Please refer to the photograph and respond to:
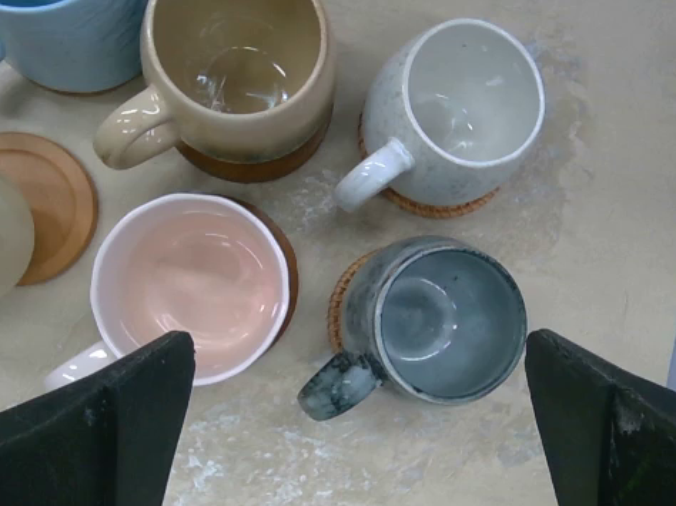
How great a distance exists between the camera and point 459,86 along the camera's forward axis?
13.52 inches

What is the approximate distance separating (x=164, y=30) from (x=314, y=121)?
84mm

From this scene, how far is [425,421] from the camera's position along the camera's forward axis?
1.194 ft

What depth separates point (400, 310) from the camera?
353 mm

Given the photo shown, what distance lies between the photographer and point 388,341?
35.0 centimetres

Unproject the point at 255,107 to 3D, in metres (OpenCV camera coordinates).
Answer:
(-0.051, -0.090, 0.357)

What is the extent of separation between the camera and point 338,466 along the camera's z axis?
0.354 meters

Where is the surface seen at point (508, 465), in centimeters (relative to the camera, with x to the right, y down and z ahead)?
(11.6, 14.5, 36.9)

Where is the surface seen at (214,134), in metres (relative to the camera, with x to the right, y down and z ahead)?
(-0.059, -0.057, 0.277)

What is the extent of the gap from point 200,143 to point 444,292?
0.560ft

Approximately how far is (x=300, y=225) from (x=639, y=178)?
24.9 cm

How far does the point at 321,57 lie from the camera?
0.896 ft

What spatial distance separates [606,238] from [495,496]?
0.197m

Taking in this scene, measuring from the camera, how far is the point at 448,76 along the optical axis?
1.101 ft

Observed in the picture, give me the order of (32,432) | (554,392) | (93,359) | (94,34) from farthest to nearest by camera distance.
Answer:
(94,34) > (93,359) > (554,392) > (32,432)

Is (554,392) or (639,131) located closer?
(554,392)

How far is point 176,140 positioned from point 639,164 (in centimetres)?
32.1

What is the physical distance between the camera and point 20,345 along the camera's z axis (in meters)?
0.335

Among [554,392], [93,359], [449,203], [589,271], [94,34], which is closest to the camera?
[554,392]

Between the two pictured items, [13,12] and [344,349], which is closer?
[13,12]

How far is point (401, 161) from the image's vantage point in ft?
0.945

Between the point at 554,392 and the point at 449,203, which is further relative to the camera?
the point at 449,203

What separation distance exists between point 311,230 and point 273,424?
0.126 meters
